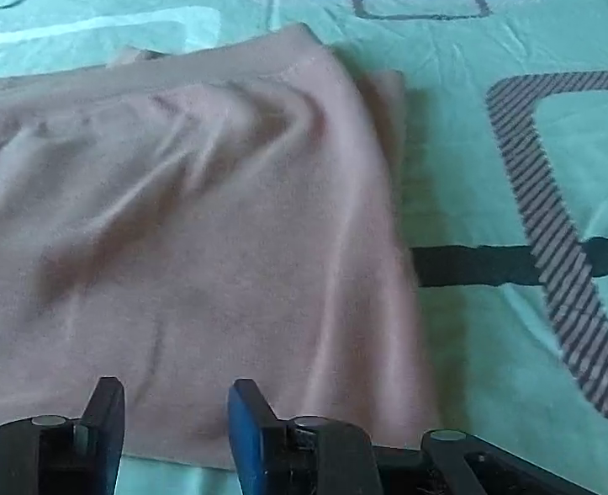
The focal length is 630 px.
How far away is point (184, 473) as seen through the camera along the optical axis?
0.187 metres

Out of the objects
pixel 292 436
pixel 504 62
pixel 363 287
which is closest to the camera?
pixel 292 436

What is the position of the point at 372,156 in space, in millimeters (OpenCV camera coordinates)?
(34, -44, 301)

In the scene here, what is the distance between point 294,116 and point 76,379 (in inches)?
7.32

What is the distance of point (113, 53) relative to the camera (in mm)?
432

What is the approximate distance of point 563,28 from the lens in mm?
434

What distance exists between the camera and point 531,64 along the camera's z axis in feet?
1.299

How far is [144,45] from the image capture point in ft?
1.443

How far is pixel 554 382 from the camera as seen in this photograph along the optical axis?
21.1cm

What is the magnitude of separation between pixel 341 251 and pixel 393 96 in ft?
0.429

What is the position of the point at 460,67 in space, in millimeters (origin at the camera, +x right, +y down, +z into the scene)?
(107, -116, 393)

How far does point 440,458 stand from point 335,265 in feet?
0.542

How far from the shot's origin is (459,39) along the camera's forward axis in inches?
16.69

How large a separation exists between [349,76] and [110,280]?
18.1 cm

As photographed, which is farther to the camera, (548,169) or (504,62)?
(504,62)

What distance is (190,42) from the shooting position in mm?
436

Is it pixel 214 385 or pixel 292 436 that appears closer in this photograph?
pixel 292 436

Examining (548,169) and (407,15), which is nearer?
(548,169)

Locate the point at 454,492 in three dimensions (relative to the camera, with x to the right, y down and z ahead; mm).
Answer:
(21, 31, 76)

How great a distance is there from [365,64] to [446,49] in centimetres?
6.5

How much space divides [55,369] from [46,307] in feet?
0.109

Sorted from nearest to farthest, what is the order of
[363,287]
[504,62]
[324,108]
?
1. [363,287]
2. [324,108]
3. [504,62]

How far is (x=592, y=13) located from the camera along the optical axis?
1.481ft
